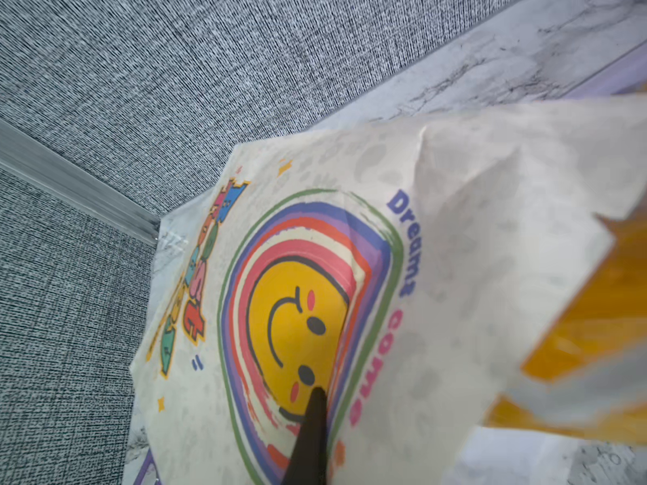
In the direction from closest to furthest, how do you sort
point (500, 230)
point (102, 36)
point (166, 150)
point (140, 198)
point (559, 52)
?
point (500, 230)
point (559, 52)
point (102, 36)
point (166, 150)
point (140, 198)

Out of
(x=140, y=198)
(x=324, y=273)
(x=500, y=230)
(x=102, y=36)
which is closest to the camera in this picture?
(x=500, y=230)

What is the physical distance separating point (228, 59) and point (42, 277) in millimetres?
405

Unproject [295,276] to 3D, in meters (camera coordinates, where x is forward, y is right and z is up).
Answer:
(0.100, -0.010, -0.012)

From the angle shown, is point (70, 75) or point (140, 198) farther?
point (140, 198)

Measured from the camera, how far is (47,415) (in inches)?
13.36

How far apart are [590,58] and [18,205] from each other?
0.752 m

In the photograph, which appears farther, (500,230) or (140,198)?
(140,198)

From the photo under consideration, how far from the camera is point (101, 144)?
448mm

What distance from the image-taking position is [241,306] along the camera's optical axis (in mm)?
119

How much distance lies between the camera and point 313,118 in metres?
0.488

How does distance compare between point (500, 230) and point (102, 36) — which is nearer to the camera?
point (500, 230)

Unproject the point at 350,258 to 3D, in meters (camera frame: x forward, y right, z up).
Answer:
(0.087, 0.009, -0.005)

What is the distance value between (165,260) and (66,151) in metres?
0.225

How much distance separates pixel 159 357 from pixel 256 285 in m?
0.103

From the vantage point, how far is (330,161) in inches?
4.30

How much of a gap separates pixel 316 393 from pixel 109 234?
58.9 cm

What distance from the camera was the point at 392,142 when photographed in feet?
0.295

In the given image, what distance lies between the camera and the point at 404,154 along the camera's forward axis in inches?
3.34

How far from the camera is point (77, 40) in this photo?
13.61 inches

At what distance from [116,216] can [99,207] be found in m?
0.030

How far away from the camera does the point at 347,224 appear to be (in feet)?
0.299

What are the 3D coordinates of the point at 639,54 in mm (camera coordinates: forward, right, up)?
(264, 305, 170)
